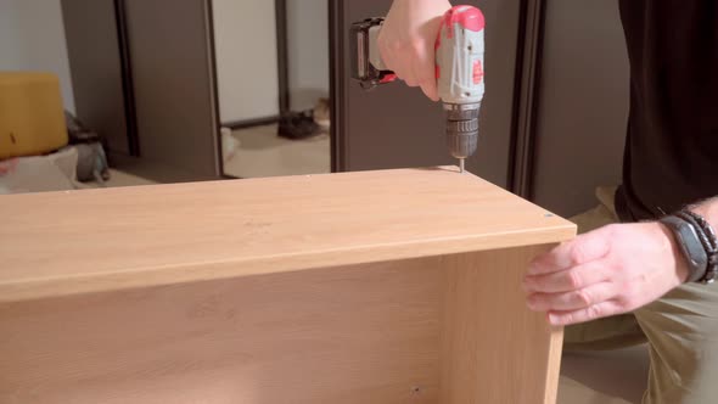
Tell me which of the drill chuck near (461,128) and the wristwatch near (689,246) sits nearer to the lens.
the wristwatch
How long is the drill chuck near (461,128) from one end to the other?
6.6 cm
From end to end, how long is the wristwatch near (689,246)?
6.8 cm
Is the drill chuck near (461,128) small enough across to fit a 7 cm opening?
yes
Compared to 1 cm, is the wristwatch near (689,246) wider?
yes
